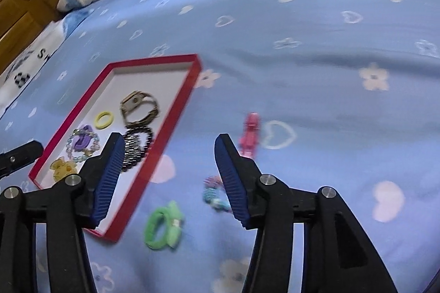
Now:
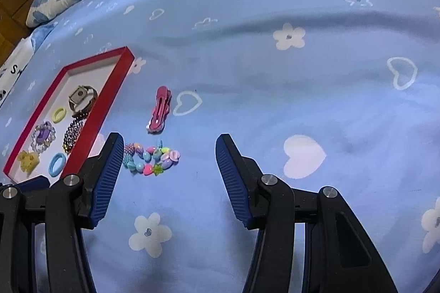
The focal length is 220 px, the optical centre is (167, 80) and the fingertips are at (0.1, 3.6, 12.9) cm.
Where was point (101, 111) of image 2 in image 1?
[168, 129]
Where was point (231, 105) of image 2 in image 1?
[327, 144]
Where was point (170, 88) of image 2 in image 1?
[256, 113]
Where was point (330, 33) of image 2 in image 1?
[409, 80]
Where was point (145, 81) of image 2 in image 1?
[221, 99]
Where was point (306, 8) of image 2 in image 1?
[386, 48]
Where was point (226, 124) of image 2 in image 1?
[323, 165]
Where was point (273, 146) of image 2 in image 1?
[366, 190]
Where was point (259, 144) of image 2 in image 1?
[354, 187]
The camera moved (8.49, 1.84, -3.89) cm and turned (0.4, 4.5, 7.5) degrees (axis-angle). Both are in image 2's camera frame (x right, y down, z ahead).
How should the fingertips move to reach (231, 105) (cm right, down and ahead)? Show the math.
Same point in image 1: (327, 144)
Lens distortion: too large to triangulate
Estimated depth ≈ 21.8 cm
Right of the camera ≈ 6.6 cm
Down from the camera ≈ 2.5 cm
Offset = (right, down, depth) − fingertips = (6.6, 2.5, 21.8) − (0.1, 3.6, 12.9) = (6.5, -1.1, 8.9) cm
Is that point where the fingertips would close? no
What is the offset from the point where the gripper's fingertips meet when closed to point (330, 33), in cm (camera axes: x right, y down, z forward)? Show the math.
Same point in image 1: (409, 80)
Lens distortion: too large to triangulate
Estimated depth ≈ 20.0 cm
Right of the camera ≈ 19.0 cm
Down from the camera ≈ -5.5 cm
Offset = (right, down, depth) − fingertips = (19.0, -5.5, 20.0) − (0.1, 3.6, 12.9) = (18.9, -9.1, 7.1) cm
Is that point where the fingertips would close? no
